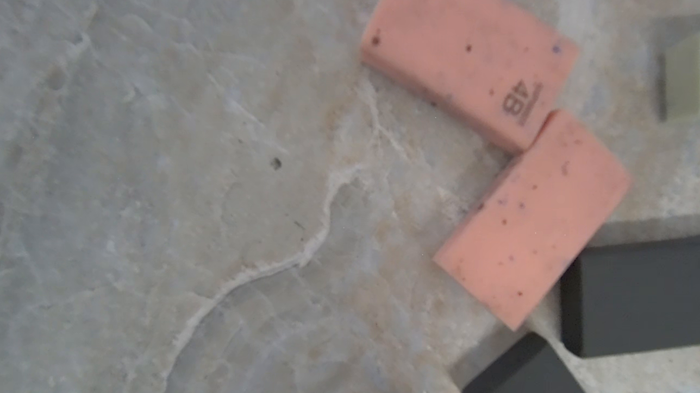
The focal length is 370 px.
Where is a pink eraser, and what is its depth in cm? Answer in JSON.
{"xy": [456, 42], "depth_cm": 7.9}
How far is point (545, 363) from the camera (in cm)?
8.8
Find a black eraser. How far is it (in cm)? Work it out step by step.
Pixel: (662, 293)
Edges: (652, 241), (664, 348)
Apparent size = √((664 − 652)² + (348 − 241)²) = 108 px
Actual size ≈ 2.5 cm
Depth = focal length × actual size ÷ apparent size = 370 × 2.5 ÷ 108 = 8.6 cm
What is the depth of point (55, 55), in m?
0.084
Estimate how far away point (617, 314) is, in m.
0.087
